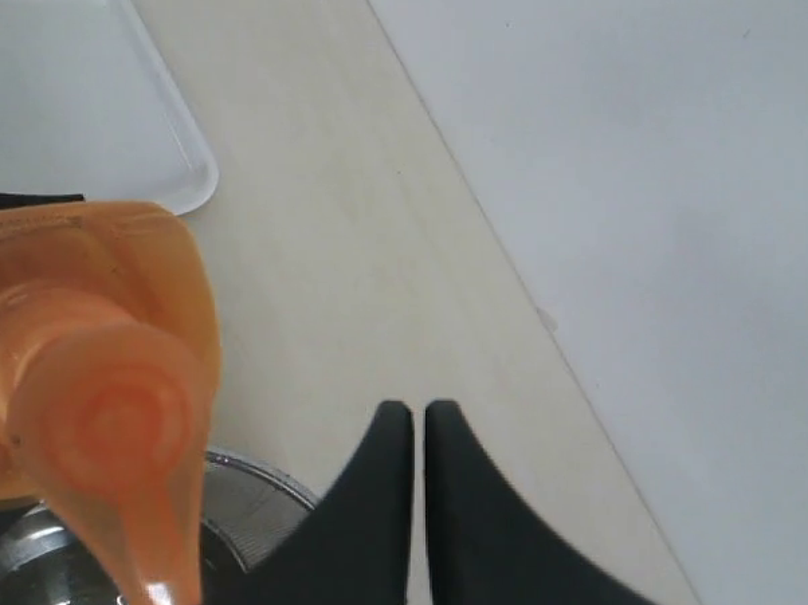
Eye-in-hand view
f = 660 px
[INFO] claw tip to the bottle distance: 0.055 m.
